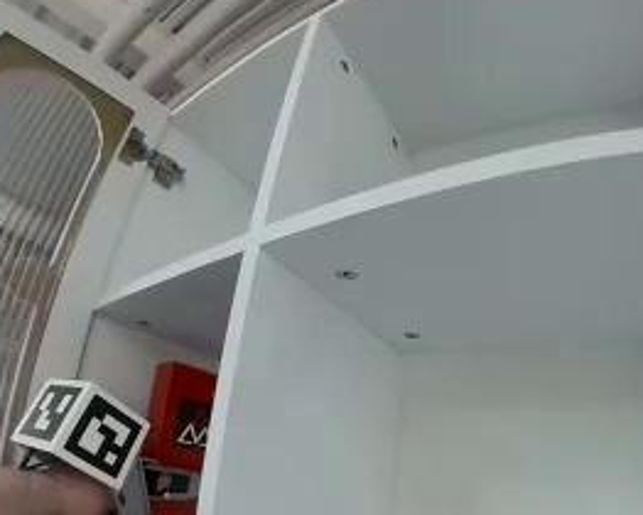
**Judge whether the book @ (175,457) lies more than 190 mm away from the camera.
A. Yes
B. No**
A

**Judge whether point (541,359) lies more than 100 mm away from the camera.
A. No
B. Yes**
B

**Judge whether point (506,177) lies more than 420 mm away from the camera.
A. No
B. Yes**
A

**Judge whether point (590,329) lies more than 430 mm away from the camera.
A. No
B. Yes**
A

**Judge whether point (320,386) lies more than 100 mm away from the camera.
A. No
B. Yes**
B

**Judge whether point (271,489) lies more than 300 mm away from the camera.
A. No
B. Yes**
A

